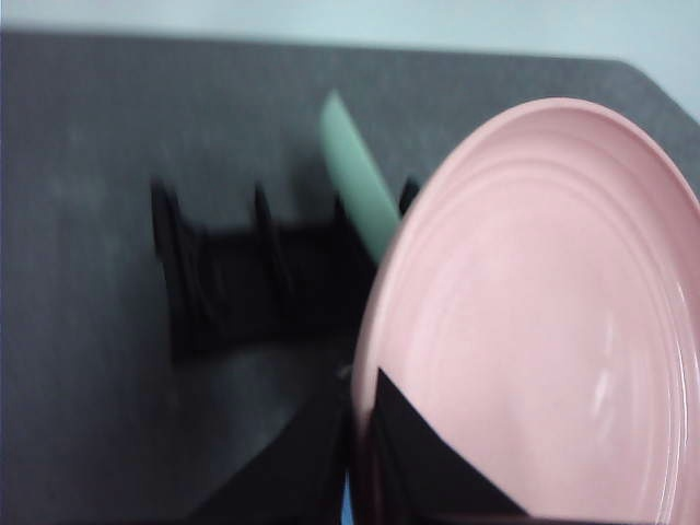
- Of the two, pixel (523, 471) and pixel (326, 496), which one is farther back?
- Pixel (523, 471)
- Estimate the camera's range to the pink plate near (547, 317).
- 0.181 meters
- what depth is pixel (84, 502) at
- 0.299 meters
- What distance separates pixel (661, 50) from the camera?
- 0.963 meters
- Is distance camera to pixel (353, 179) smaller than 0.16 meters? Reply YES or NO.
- NO
